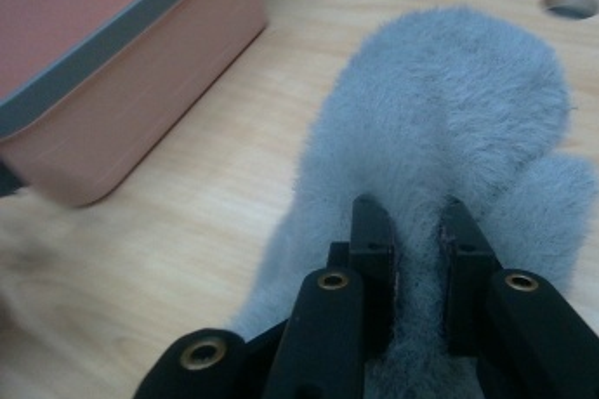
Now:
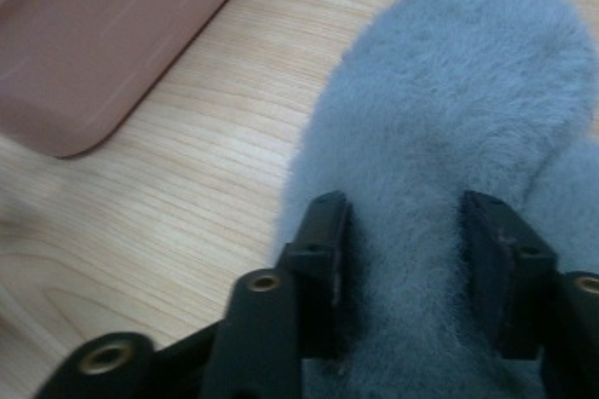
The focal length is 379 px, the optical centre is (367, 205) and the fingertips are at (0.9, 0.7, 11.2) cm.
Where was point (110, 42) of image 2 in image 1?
[120, 124]
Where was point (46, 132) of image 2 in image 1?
[66, 190]
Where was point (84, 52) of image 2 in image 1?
[101, 133]
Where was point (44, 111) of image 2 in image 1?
[68, 175]
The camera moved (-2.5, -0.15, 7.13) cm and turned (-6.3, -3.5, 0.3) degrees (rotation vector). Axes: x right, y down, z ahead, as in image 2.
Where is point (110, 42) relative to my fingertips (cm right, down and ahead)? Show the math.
Same point in image 1: (120, 124)
Lens distortion: small
Without the rotation = (120, 124) rotated by (6.3, 3.5, -0.3) degrees = (145, 84)
Shift in y = 84 - 42 = 42 px
Pixels from centre = 84 - 205 = -121 px
Depth = (focal length * move down - pixels from centre * move ahead) / shift = (379 * (-0.15) - (-121) * 7.13) / 42 = (-56.85 - (-862.73)) / 42 = 805.88 / 42 = 19.2 cm
Right of the camera ≈ -13.2 cm
Down from the camera ≈ -8.4 cm
From the fingertips = (right, down, depth) - fingertips = (-13.2, -8.4, 19.2) - (0.9, 0.7, 11.2) = (-14.1, -9.1, 8.0) cm
Would the fingertips close on that exact spot? no
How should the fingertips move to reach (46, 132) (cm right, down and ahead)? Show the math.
Same point in image 1: (66, 190)
Lens distortion: small
Without the rotation = (66, 190) rotated by (6.3, 3.5, -0.3) degrees = (99, 151)
Shift in x = 99 - 46 = 53 px
Pixels from centre = 99 - 367 = -268 px
Depth = (focal length * move right - pixels from centre * move ahead) / shift = (379 * (-2.5) - (-268) * 7.13) / 53 = (-947.5 - (-1910.84)) / 53 = 963.34 / 53 = 18.2 cm
Right of the camera ≈ -15.6 cm
Down from the camera ≈ -3.6 cm
From the fingertips = (right, down, depth) - fingertips = (-15.6, -3.6, 18.2) - (0.9, 0.7, 11.2) = (-16.5, -4.3, 7.0) cm
Would the fingertips close on that exact spot? no
